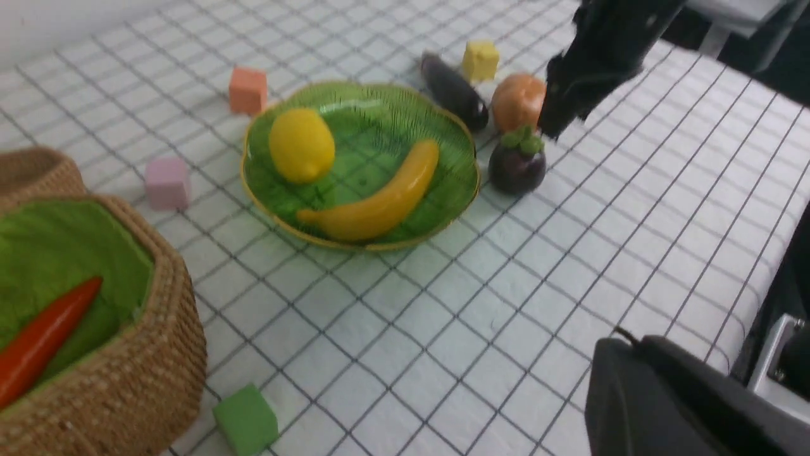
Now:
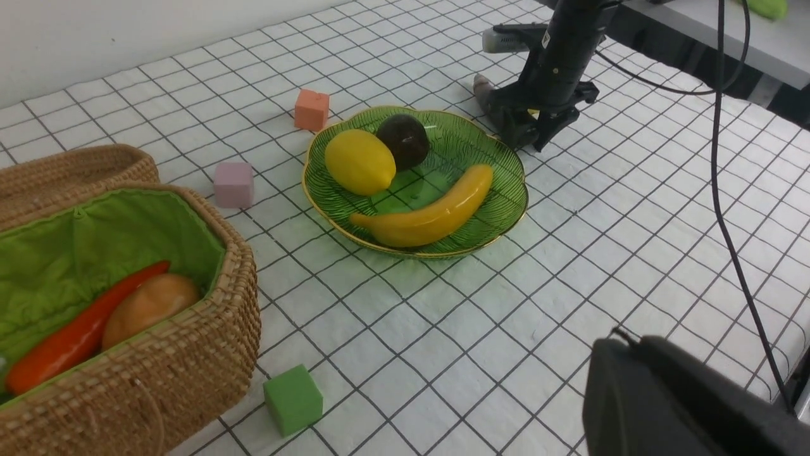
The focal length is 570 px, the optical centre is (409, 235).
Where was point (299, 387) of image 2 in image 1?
[250, 409]
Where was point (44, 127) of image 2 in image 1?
out of view
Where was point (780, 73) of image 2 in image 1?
[728, 20]
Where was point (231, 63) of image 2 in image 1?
[158, 40]
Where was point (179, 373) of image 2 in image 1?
[116, 408]
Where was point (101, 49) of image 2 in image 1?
[10, 37]
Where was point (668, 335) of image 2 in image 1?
[628, 313]
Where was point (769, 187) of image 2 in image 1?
[721, 145]
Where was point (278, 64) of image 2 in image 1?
[209, 38]
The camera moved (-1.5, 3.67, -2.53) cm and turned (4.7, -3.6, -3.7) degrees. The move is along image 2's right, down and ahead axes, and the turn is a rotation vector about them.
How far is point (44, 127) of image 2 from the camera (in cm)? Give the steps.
In image 1: out of view, so can't triangulate
Estimated depth ≈ 70.0 cm
